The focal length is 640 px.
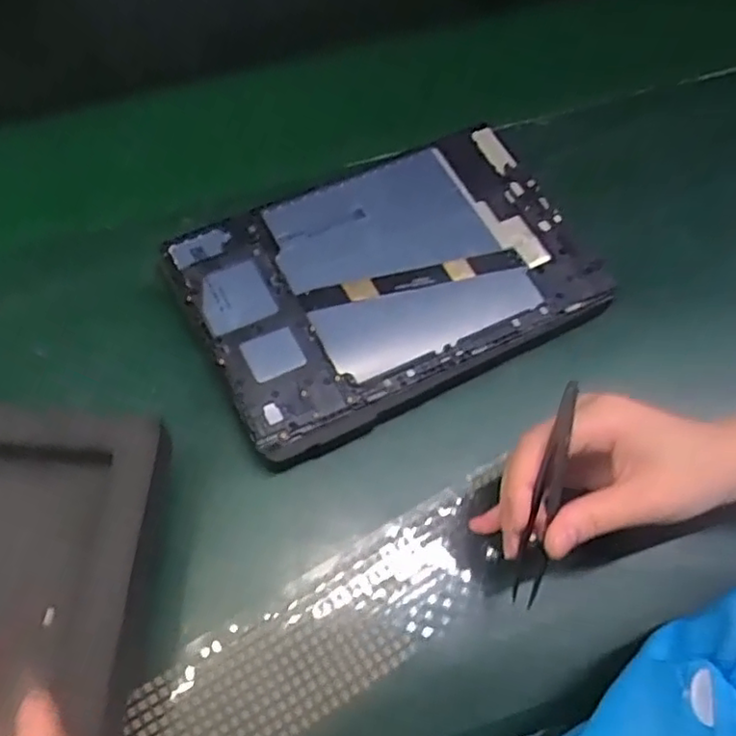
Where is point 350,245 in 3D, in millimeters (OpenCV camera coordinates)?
(-13, -77, 417)

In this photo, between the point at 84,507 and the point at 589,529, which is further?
the point at 589,529

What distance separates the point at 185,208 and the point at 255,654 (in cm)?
28.5

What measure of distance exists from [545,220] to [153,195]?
0.827 feet

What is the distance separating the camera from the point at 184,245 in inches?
15.52

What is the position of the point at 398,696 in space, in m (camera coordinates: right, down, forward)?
(0.015, 0.165, 0.315)

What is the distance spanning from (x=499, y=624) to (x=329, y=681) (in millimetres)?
94

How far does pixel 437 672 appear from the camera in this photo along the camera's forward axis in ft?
1.059

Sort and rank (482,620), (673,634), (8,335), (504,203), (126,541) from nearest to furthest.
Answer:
(126,541) < (673,634) < (482,620) < (8,335) < (504,203)

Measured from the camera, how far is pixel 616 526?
0.310 meters

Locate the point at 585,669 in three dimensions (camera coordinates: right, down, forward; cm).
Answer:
(11.3, 15.8, 33.8)

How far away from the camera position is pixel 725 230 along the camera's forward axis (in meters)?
0.581

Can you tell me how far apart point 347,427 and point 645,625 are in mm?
191

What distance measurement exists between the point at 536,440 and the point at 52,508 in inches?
8.97

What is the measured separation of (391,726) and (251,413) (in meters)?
0.175

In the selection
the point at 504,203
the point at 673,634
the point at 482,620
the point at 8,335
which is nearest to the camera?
the point at 673,634

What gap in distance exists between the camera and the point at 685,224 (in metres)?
0.571

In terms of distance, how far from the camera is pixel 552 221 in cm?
43.0

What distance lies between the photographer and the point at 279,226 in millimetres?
407

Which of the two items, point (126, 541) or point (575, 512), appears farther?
point (575, 512)

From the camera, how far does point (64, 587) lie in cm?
26.4

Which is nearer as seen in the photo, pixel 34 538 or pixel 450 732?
pixel 34 538

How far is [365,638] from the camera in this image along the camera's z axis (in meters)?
0.324
